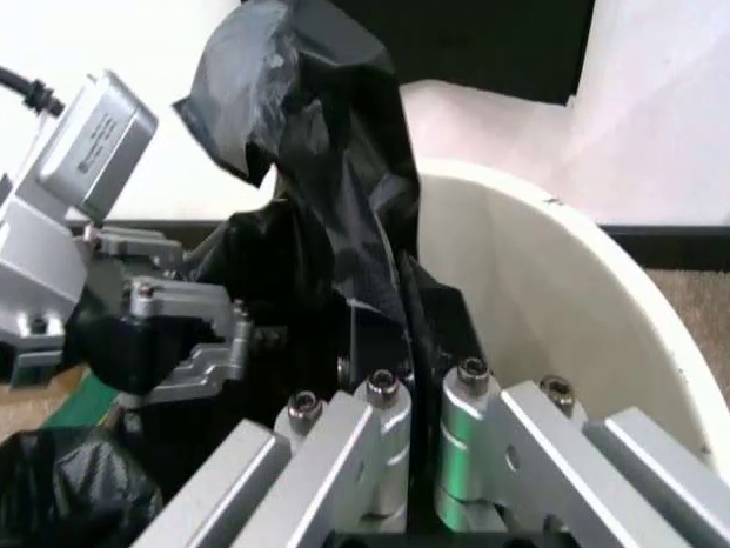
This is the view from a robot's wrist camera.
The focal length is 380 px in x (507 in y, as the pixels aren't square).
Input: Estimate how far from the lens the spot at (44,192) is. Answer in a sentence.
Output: The spot at (44,192) is at a depth of 142 mm.
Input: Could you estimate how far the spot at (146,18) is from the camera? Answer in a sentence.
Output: The z-distance from the camera to the spot at (146,18) is 426 mm.
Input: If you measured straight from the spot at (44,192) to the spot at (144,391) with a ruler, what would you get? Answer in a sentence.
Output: The distance from the spot at (44,192) to the spot at (144,391) is 69 mm.
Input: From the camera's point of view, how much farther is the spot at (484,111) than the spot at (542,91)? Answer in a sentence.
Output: Seen from the camera, the spot at (484,111) lies further off than the spot at (542,91) by about 69 mm.
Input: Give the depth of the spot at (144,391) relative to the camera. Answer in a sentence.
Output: Seen from the camera, the spot at (144,391) lies at a depth of 162 mm.
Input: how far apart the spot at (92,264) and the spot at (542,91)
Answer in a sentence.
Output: The distance from the spot at (92,264) to the spot at (542,91) is 355 mm.
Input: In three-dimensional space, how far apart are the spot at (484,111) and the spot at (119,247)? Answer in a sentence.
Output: The real-world distance between the spot at (484,111) and the spot at (119,247) is approximately 363 mm.
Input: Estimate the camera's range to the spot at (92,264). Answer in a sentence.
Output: Measured from the camera, the spot at (92,264) is 165 mm away.
